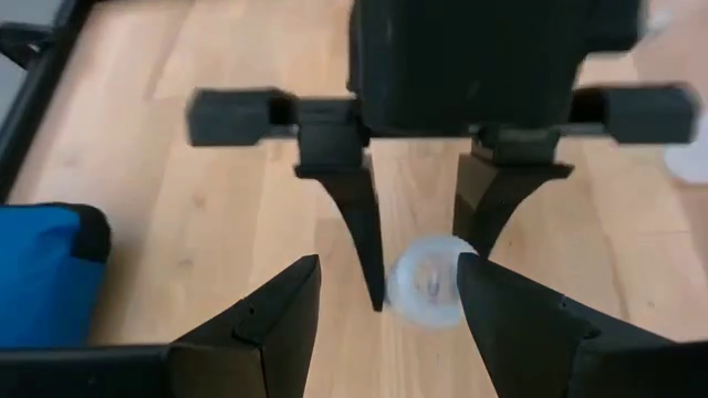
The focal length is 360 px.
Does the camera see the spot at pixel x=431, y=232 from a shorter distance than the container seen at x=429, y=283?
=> Nope
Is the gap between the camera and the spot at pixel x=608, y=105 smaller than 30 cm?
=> Yep
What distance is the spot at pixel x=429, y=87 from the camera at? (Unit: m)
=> 0.082
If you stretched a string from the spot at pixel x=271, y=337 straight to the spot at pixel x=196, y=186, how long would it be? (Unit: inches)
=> 10.6
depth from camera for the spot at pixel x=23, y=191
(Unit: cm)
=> 33.5
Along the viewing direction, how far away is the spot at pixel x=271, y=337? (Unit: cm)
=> 6.3
